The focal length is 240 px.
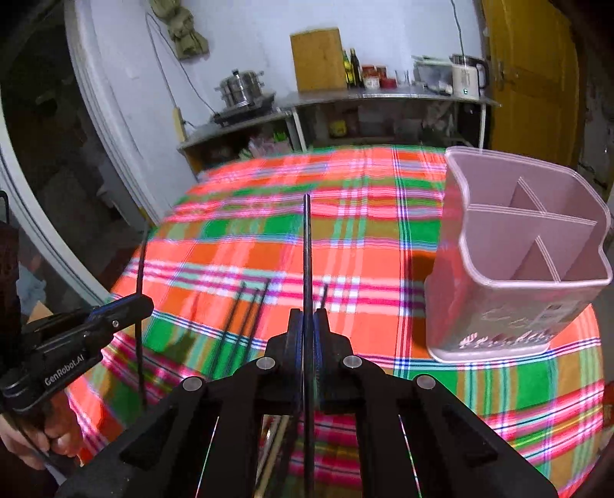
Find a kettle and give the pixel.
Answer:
(467,78)

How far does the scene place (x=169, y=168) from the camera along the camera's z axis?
1.151 meters

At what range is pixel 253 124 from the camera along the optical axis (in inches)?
41.01

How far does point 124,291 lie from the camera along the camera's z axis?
12.28 inches

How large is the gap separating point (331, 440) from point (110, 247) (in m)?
2.765

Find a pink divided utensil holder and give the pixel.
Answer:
(517, 260)

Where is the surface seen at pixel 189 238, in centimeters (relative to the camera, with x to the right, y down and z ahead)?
(-19.2, -3.2, 36.1)

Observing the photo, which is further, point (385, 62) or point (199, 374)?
point (385, 62)

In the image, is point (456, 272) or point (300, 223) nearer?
point (456, 272)

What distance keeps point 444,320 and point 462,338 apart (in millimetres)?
20

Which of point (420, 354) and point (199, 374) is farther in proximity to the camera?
point (199, 374)

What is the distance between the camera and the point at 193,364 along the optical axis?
0.212 metres

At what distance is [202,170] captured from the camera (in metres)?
1.375

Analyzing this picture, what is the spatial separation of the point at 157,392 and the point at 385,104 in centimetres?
158.0

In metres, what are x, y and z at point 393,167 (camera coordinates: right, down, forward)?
(0.163, -0.165, 0.391)

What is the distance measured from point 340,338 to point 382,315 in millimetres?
127

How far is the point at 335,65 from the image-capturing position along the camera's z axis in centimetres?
104.8

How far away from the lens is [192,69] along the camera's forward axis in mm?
1137

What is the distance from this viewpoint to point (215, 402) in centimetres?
6.2
